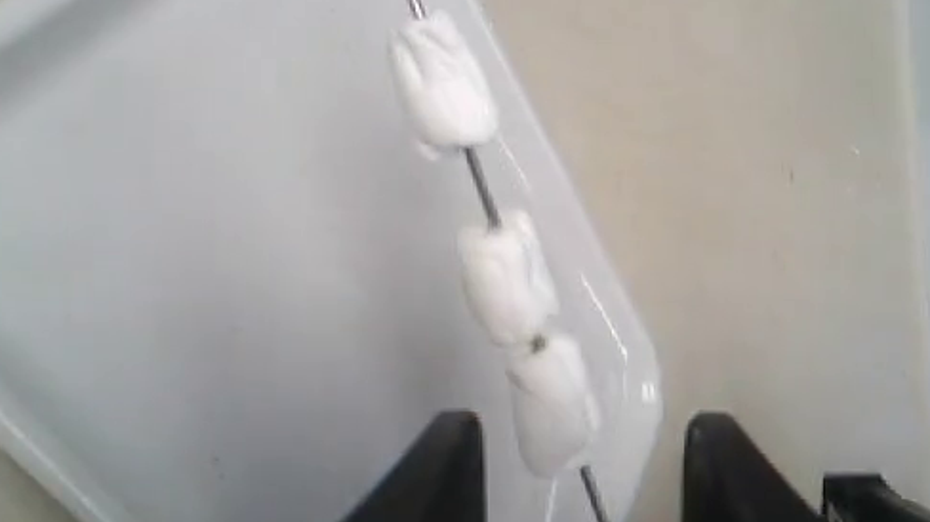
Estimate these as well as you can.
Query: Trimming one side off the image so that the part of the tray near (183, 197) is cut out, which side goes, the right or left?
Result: left
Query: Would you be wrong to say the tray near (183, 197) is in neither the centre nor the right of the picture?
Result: no
